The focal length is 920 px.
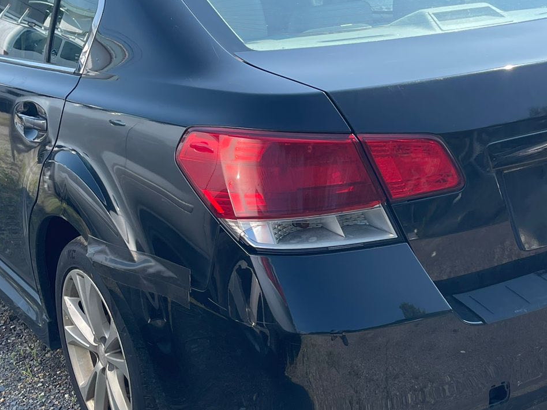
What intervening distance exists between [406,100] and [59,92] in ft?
4.01

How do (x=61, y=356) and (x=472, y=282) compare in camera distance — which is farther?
(x=61, y=356)

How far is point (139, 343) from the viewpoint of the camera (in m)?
2.51

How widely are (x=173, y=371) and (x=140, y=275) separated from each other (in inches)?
10.3

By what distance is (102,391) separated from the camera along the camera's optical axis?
298cm

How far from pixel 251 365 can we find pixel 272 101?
61 centimetres

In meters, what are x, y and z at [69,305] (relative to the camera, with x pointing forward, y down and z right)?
(3.07, 0.33, -0.65)

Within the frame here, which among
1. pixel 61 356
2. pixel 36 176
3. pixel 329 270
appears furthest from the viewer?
pixel 61 356

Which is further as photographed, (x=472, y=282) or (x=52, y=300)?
(x=52, y=300)

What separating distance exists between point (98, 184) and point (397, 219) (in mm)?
927

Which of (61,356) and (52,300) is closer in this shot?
(52,300)

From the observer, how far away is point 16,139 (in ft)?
10.4

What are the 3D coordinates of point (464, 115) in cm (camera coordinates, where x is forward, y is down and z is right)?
(214, -21, 45)

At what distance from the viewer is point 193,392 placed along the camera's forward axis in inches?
93.9

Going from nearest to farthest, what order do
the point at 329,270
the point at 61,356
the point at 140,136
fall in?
the point at 329,270, the point at 140,136, the point at 61,356

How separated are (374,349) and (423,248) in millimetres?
261

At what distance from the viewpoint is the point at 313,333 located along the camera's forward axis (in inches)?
80.2

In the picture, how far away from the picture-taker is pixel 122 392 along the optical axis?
2.86 meters

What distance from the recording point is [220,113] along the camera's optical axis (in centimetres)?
220

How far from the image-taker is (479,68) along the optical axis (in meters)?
2.24

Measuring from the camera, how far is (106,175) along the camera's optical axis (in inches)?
101

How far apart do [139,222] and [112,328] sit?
1.65 feet

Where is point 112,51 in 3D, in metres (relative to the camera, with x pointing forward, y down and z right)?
(2.68, -0.44, -0.45)
